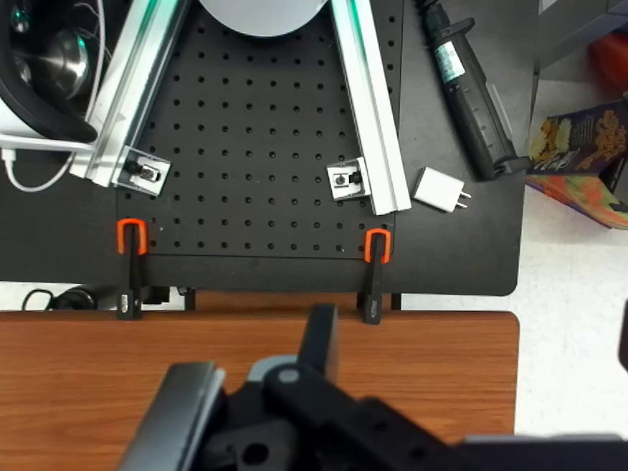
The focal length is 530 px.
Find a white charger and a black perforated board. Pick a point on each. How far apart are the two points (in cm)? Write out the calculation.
White charger: at (438, 188), depth: about 59.3 cm
Black perforated board: at (254, 158), depth: about 57.9 cm
Offset across the image: about 20.6 cm
Depth offset = 59.3 - 57.9 = 1.4 cm
Straight-line distance = sqrt(offset across the image^2 + depth offset^2) = sqrt(20.6^2 + 1.4^2) = 20.6 cm
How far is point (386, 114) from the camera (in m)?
0.560
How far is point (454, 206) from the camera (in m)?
0.598
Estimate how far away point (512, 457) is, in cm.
9.0
